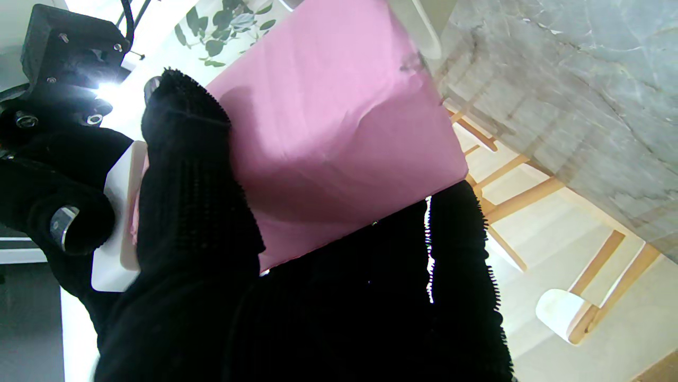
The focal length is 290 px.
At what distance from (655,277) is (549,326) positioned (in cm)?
12.1

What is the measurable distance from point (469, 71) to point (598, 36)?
0.609 ft

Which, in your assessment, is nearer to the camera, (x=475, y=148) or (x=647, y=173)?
(x=647, y=173)

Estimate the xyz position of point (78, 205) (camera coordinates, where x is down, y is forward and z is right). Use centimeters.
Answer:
(0.4, 11.5, -10.1)

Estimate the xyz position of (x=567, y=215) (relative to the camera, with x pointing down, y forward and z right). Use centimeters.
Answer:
(2.5, 36.2, 29.8)

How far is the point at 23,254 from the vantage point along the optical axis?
89.63 inches

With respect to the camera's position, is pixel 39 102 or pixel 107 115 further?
pixel 107 115

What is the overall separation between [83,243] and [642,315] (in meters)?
0.468

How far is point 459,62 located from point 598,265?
0.281 meters

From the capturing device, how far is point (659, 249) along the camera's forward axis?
30.4cm

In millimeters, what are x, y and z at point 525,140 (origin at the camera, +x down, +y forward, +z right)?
(-68, 365, 245)

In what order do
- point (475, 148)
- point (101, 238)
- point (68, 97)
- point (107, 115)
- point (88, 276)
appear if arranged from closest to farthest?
point (101, 238)
point (88, 276)
point (68, 97)
point (107, 115)
point (475, 148)

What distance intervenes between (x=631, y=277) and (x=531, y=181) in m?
0.149

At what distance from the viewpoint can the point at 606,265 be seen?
12.74 inches

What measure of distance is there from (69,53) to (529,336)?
1.499 feet

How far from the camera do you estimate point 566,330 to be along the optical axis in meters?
0.308

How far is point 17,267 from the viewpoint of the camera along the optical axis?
226.8cm

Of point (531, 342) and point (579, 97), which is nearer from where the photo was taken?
point (579, 97)

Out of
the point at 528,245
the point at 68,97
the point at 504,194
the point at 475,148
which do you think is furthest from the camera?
the point at 475,148

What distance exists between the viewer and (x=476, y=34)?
0.256 m

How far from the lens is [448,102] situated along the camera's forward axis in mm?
502

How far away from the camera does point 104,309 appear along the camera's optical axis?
14.6cm

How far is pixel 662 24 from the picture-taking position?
0.123 m
